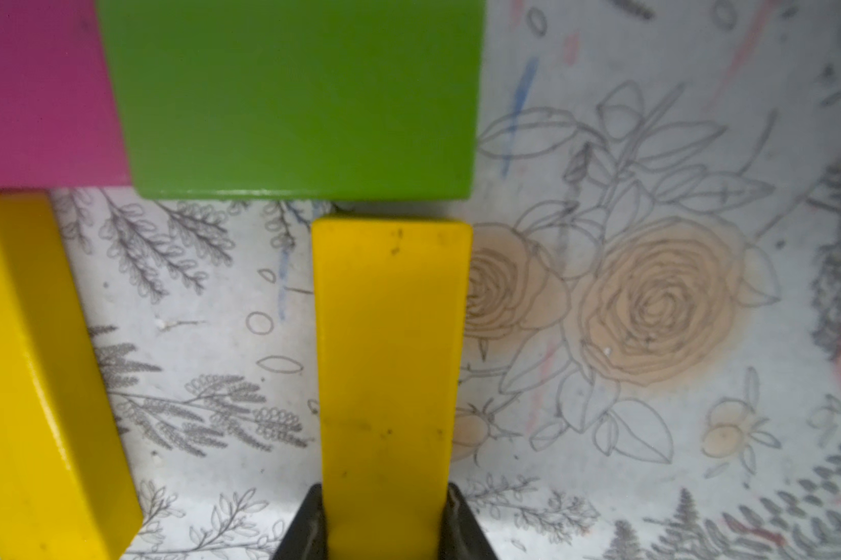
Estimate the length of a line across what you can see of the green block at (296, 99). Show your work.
Actual size ≈ 6.0 cm
Endpoints: (116, 99), (476, 99)
Size in the image = 476 - 116 = 360 px
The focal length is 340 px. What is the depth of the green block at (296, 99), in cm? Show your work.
Depth = focal length · actual size / size in the image = 340 · 6.0 / 360 = 5.7 cm
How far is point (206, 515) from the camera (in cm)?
10.4
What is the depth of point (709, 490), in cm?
9.8
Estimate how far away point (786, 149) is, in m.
0.071
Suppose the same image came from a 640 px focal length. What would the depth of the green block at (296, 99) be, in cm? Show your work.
Depth = focal length · actual size / size in the image = 640 · 6.0 / 360 = 10.7 cm
